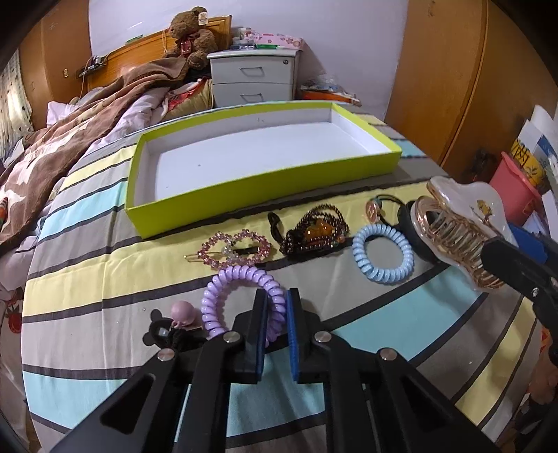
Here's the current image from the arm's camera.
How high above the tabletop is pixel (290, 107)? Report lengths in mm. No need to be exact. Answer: 26
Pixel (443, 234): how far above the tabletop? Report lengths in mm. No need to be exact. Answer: 60
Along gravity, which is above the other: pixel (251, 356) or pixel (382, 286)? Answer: pixel (251, 356)
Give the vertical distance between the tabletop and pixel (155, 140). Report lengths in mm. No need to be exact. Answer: 19
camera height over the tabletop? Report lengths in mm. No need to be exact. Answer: 127
